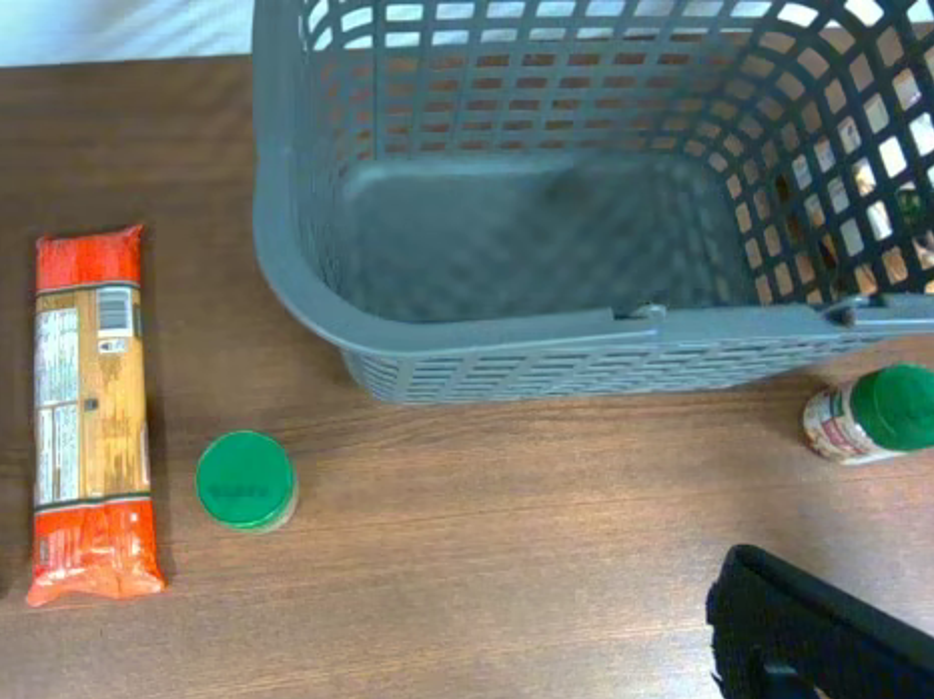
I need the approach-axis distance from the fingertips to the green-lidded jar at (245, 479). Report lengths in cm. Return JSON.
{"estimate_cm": 29.4}
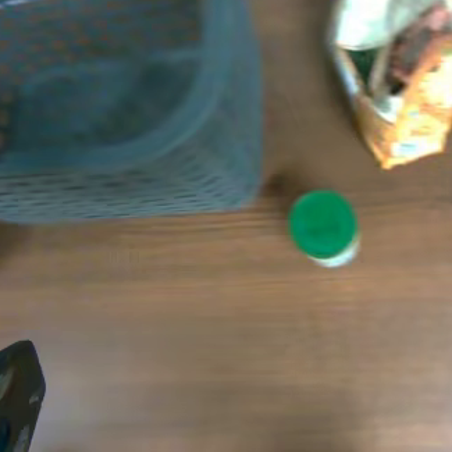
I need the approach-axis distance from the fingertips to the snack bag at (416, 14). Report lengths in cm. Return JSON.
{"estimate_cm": 37.9}
